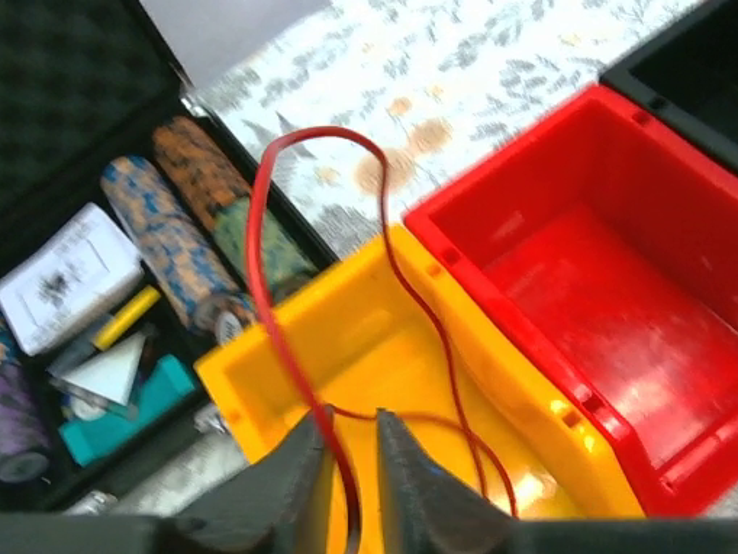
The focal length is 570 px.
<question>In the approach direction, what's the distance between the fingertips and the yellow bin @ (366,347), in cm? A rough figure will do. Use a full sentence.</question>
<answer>The forward distance from the fingertips along the gripper's axis to the yellow bin @ (366,347) is 13 cm.</answer>
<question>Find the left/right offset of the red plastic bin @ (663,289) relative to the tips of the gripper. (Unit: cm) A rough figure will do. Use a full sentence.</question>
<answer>The side-to-side move that centers the gripper on the red plastic bin @ (663,289) is 16 cm to the right.</answer>
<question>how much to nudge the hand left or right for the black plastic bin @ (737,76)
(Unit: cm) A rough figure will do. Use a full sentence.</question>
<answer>Measured left/right from the fingertips, the black plastic bin @ (737,76) sits 22 cm to the right.</answer>
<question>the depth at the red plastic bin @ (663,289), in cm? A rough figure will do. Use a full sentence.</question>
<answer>From where the picture was taken, the red plastic bin @ (663,289) is about 31 cm away.</answer>
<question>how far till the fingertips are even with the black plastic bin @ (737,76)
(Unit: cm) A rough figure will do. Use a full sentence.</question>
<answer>Along the tool axis, the black plastic bin @ (737,76) sits beyond the tool tip by 26 cm.</answer>
